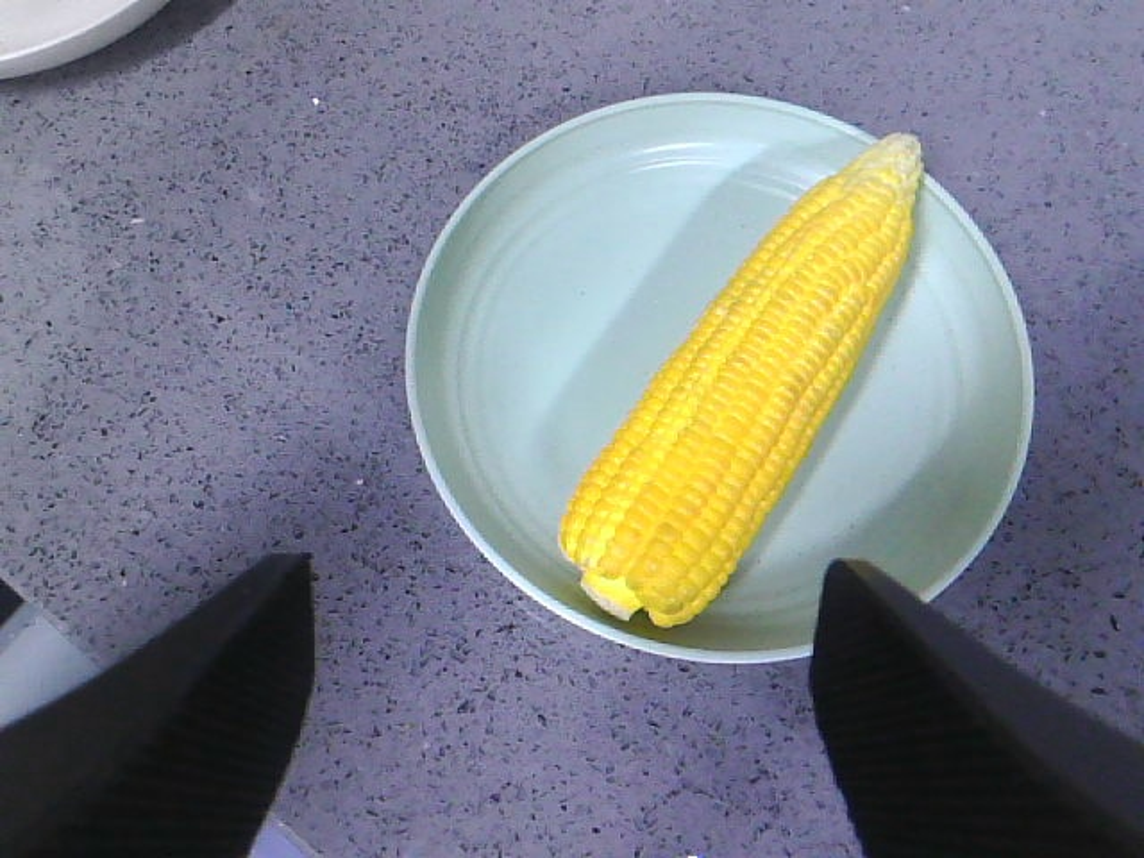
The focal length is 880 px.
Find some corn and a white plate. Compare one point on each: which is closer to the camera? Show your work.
Corn: pixel (665, 513), depth ≈ 24.1 cm
White plate: pixel (581, 260), depth ≈ 31.6 cm
Compare the depths: 24.1 < 31.6
Closer: corn
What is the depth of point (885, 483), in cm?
28.5
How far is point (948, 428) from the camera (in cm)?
28.9
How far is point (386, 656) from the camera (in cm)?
27.3
